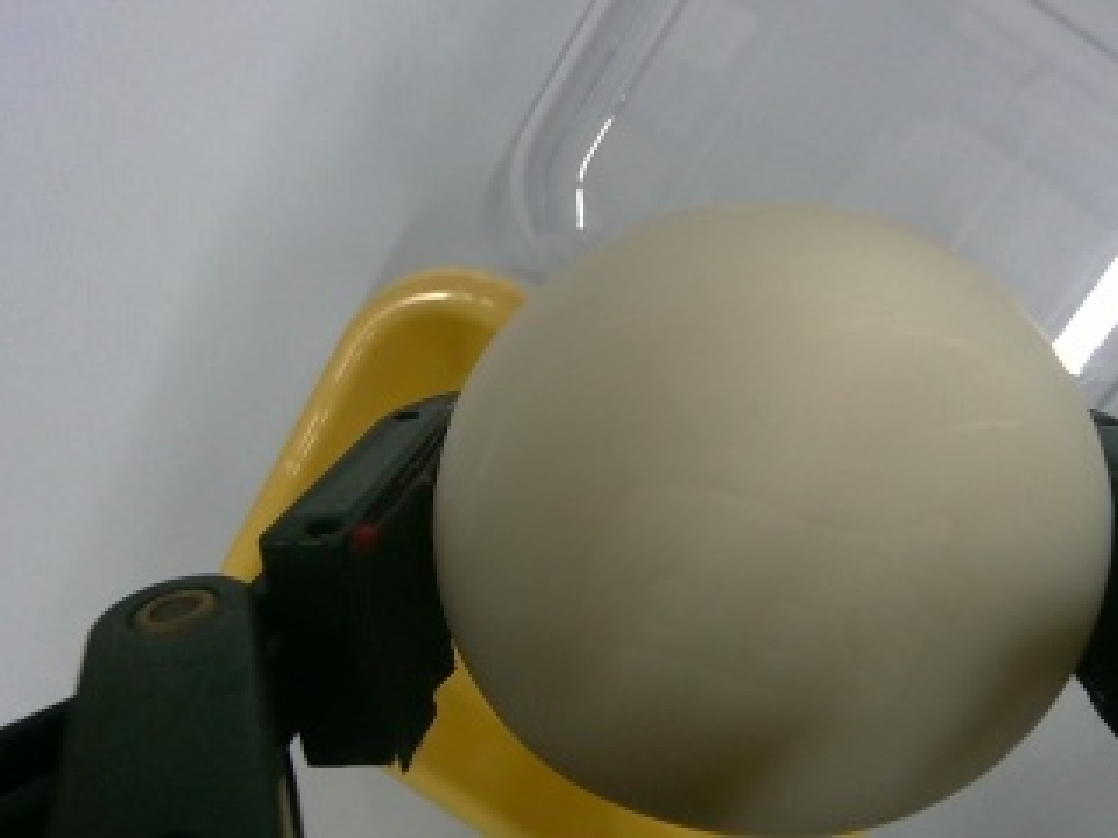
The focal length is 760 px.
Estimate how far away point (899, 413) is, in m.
0.068
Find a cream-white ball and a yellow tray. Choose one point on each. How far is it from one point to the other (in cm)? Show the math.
Cream-white ball: at (773, 522), depth ≈ 6.8 cm
Yellow tray: at (420, 333), depth ≈ 13.5 cm
Gap in the image plane ≈ 5.9 cm
Depth gap = 13.5 - 6.8 = 6.7 cm
Total distance = √(gap in the image plane² + depth gap²) = √(5.9² + 6.7²) = 8.9 cm
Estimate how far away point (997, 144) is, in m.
0.149
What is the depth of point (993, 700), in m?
0.075
